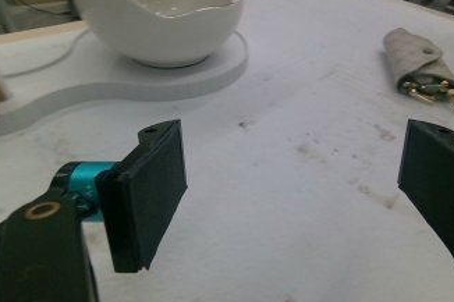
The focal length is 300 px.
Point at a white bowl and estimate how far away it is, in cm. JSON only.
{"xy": [144, 10], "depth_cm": 20.7}
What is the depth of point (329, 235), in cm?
17.1
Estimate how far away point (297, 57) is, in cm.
34.3
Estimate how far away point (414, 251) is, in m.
0.169
